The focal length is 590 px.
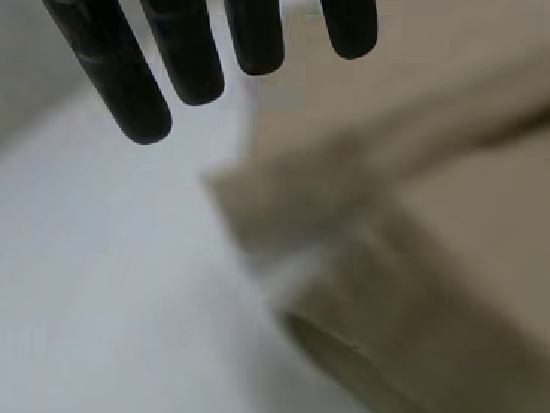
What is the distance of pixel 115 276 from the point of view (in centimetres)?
49.7

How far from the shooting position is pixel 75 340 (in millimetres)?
469

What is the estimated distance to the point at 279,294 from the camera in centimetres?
41.6

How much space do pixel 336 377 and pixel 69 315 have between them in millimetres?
241

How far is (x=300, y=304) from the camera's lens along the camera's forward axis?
0.40m

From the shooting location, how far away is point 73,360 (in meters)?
0.46

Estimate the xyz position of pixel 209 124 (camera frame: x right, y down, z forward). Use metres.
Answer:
(-0.062, -0.079, 0.584)

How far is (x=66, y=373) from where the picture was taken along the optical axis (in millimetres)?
449

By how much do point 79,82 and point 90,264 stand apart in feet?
0.93

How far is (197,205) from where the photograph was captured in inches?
20.36

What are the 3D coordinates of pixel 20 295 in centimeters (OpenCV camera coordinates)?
(-21.7, 7.8, 53.1)

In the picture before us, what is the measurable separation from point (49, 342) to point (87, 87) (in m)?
0.34

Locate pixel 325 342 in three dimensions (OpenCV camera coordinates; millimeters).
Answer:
(33, 88, 375)

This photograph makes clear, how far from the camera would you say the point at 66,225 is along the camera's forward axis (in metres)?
0.57

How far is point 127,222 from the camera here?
535mm

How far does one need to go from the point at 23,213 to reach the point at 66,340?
7.51 inches
